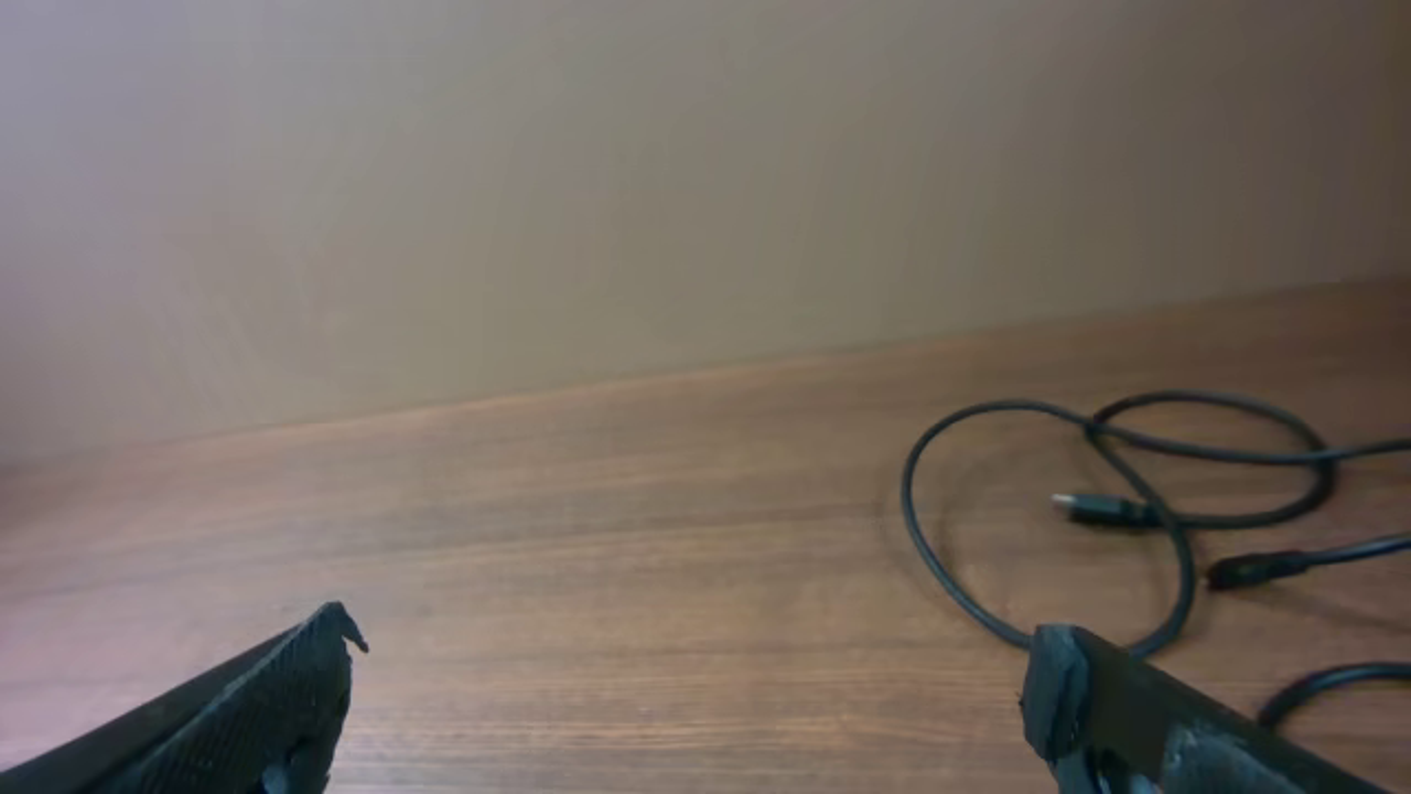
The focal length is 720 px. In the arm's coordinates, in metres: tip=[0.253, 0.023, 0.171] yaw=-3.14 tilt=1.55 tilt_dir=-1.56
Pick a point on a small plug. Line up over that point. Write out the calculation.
Small plug: pixel (1251, 570)
Where the gripper would land: below the image
Gap right in the image ≈ 0.209 m
Gap up in the image ≈ 0.175 m
Image right, in the arm's axes = (cos(yaw), sin(yaw)) = (cos(-3.14), sin(-3.14)) = (-1.000, -0.002)
Image up, in the arm's axes = (-sin(yaw), cos(yaw)) = (0.002, -1.000)
Move = gap right × image right + gap up × image up = 0.209 × (-1.000, -0.002) + 0.175 × (0.002, -1.000) = (-0.209, -0.175) m
Goal = tip + move = (0.253, 0.023) + (-0.209, -0.175) = (0.044, -0.152) m
Length of the move = √((-0.209)² + (-0.175)²) = 0.273 m
Lined up to begin with (within 0.02 m)? 0.273 ≥ 0.02, so no
